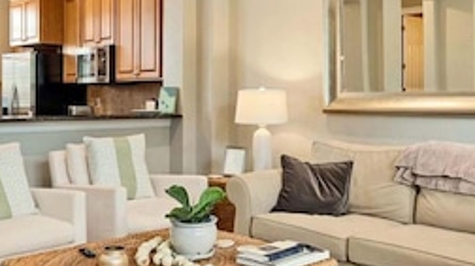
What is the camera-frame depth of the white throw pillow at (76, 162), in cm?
412.1
